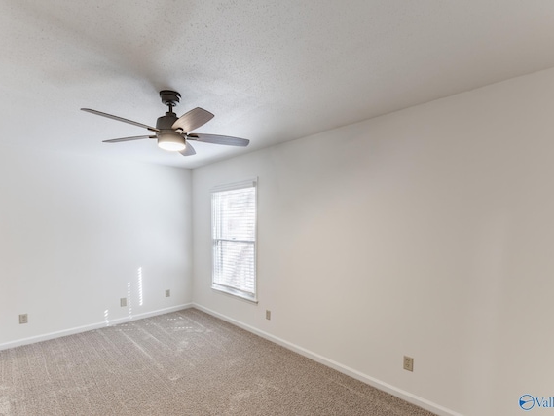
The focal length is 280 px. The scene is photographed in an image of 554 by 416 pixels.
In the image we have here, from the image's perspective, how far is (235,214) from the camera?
160 inches

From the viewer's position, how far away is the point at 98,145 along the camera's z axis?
10.8 feet

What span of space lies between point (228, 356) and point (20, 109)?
9.95 ft

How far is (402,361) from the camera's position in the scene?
2.37 m

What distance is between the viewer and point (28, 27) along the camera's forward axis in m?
1.29

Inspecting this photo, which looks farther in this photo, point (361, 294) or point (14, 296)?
point (14, 296)

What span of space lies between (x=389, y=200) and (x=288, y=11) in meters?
1.74

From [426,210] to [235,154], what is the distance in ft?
8.26

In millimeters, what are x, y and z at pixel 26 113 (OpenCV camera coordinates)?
(-2150, -810, 2310)

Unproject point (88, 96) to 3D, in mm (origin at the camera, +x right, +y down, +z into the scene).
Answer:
(-1405, -824, 2015)

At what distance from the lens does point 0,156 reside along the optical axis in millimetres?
3160

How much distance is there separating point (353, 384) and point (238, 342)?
1.45 metres

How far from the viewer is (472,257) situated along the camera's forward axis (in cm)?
205

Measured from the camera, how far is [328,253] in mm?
2905

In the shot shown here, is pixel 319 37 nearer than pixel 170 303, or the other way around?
pixel 319 37

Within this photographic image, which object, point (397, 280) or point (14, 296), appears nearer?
point (397, 280)

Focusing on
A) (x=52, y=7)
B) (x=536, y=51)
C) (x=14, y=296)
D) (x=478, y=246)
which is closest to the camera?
(x=52, y=7)

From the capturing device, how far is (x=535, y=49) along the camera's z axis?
1582 millimetres

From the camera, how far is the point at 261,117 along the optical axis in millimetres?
2526

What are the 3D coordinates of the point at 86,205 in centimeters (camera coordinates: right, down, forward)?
(-265, -4, 376)

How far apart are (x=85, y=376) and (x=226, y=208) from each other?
8.31 ft

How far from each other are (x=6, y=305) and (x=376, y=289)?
4174 mm

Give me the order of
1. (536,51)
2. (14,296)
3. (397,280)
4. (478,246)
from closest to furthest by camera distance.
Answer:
(536,51) → (478,246) → (397,280) → (14,296)
